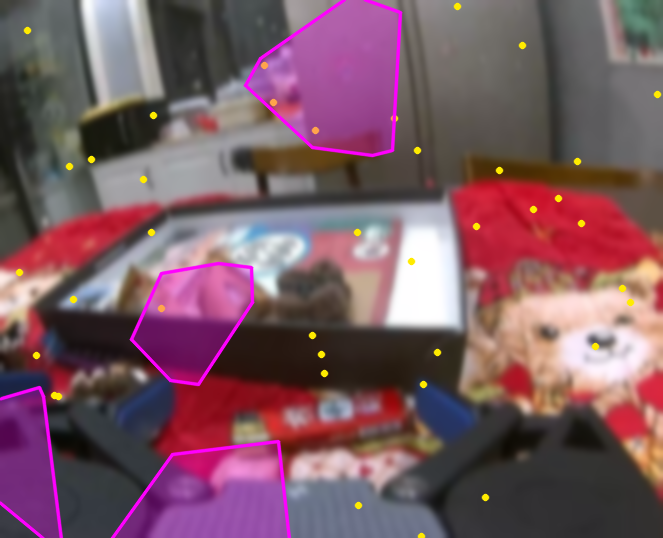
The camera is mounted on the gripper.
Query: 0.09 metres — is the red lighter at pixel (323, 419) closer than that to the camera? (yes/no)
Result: no
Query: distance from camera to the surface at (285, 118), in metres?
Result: roughly 1.737 metres
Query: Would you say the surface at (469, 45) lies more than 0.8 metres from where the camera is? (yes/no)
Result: yes
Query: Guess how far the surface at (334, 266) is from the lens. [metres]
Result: roughly 0.243 metres
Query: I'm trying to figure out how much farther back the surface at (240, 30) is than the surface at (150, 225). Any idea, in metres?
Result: roughly 1.478 metres
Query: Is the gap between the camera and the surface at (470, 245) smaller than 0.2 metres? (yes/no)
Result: no
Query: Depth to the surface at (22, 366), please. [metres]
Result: roughly 0.220 metres
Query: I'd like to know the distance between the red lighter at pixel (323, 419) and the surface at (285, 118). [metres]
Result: roughly 1.776 metres
